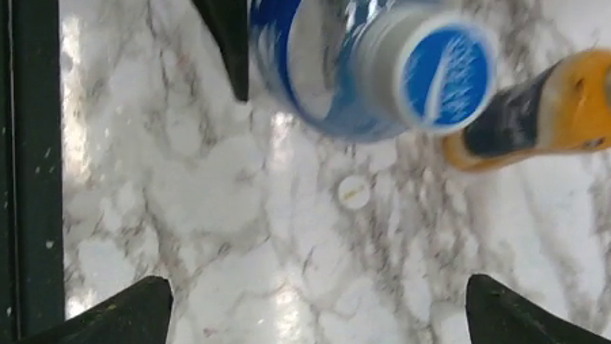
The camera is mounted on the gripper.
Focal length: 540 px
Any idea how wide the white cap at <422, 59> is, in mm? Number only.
37
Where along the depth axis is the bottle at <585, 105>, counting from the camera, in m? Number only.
0.305
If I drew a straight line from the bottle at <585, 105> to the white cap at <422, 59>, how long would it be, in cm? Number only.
22.1
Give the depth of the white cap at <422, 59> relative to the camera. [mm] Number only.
124
